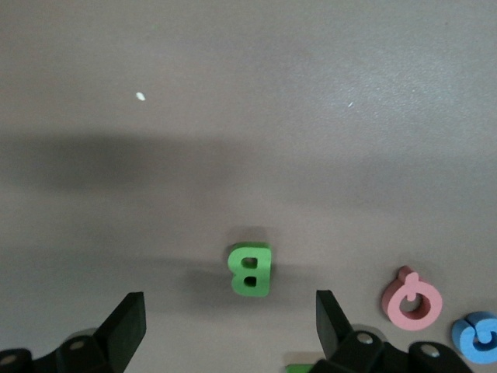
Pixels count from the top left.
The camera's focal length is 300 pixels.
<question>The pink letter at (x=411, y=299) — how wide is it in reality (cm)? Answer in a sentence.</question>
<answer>I'd say 3.5cm.</answer>
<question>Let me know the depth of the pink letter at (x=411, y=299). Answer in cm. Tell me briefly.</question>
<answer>Somewhere near 17.7cm.</answer>
